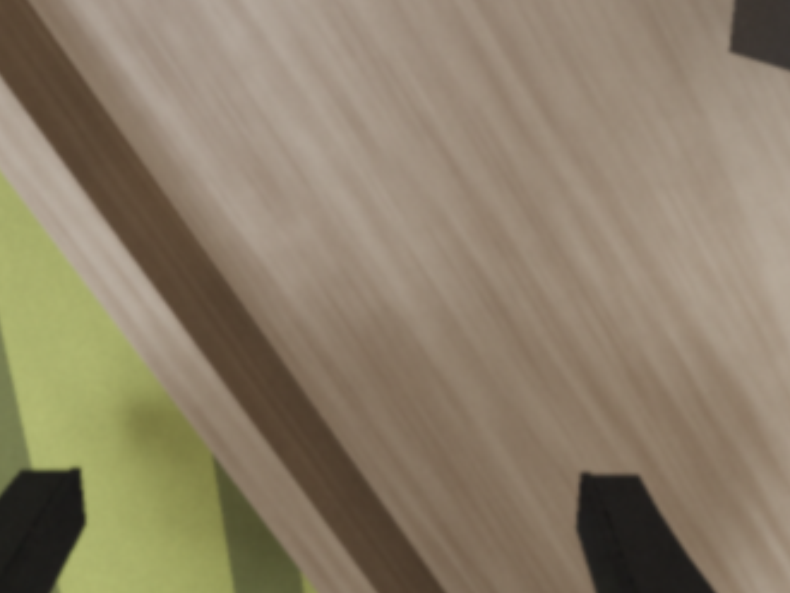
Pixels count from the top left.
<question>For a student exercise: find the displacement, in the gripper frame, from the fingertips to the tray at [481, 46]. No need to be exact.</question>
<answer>1 in right, 2 in up, 1 in forward</answer>
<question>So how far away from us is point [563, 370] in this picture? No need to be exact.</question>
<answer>5 in</answer>
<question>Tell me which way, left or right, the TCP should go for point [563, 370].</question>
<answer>Right</answer>
